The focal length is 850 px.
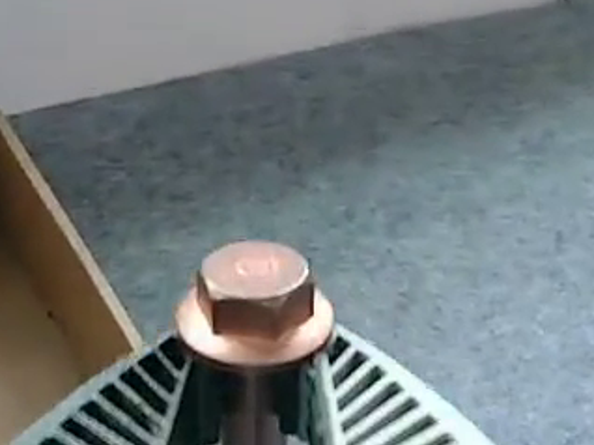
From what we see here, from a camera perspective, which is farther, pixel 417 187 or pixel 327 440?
pixel 417 187

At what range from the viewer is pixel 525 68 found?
0.484 m

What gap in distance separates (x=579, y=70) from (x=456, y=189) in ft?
0.487

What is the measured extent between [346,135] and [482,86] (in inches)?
3.77

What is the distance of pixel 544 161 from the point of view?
0.426m

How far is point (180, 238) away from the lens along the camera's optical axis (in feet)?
1.141

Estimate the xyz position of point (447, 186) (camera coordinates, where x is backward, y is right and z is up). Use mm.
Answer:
(-400, 70, 17)

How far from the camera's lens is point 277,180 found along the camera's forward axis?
0.384m

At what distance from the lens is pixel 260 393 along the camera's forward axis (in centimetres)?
11.3

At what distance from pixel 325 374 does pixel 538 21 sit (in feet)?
1.527

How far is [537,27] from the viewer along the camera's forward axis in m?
0.522

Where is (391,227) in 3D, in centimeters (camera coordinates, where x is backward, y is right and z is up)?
(-37.6, 4.2, -0.2)

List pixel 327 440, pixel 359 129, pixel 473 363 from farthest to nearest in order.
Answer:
pixel 359 129, pixel 473 363, pixel 327 440

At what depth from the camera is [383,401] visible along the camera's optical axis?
104 mm

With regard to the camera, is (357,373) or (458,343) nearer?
(357,373)

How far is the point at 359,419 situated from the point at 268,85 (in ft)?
1.134

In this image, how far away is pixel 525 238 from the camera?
0.384 metres

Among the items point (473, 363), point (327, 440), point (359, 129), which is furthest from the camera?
point (359, 129)

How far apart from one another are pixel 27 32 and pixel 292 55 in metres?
0.142

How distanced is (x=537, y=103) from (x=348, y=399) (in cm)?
38.7

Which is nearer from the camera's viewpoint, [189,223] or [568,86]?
[189,223]

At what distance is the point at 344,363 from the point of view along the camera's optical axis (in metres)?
0.110

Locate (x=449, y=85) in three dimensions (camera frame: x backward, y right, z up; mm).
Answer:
(-459, 82, 74)
